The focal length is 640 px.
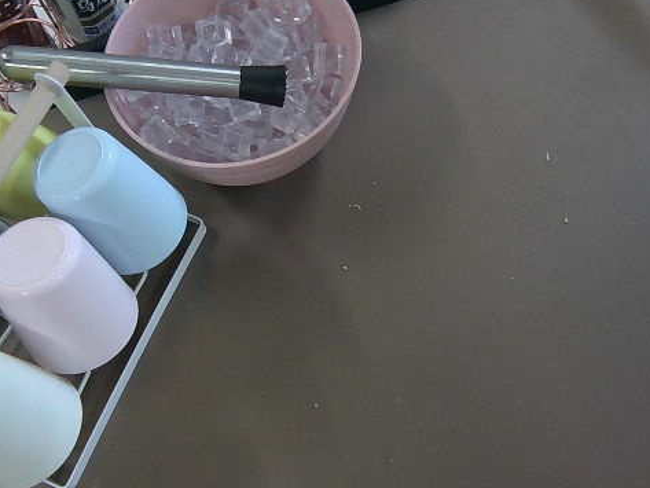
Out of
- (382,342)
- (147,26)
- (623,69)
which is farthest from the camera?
(623,69)

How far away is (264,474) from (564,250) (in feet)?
0.94

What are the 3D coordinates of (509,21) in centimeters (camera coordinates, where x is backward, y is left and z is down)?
(-59.9, -17.1, -20.7)

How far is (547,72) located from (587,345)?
0.813 ft

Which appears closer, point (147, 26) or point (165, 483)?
point (165, 483)

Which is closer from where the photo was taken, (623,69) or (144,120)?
(144,120)

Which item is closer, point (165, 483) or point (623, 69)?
point (165, 483)

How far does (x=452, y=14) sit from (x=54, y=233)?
0.44 m

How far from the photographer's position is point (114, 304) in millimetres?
348

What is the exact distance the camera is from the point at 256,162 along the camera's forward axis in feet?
1.50

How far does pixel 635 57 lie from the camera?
0.58 m

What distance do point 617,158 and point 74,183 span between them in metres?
0.43

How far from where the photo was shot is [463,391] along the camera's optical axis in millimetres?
471

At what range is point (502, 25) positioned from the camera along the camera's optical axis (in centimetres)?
59.8

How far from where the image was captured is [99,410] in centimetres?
47.9

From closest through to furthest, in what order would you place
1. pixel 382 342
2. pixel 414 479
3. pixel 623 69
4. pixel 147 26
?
pixel 414 479
pixel 382 342
pixel 147 26
pixel 623 69

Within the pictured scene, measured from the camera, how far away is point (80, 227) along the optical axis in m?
0.35

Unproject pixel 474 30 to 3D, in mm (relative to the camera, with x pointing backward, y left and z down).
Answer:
(-598, -139, -198)

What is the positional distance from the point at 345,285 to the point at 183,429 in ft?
0.54

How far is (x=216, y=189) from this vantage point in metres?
0.55

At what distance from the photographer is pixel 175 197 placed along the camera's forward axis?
15.71 inches

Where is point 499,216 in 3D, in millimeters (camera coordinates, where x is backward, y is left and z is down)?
(-524, -142, -22)

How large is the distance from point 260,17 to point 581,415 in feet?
1.28
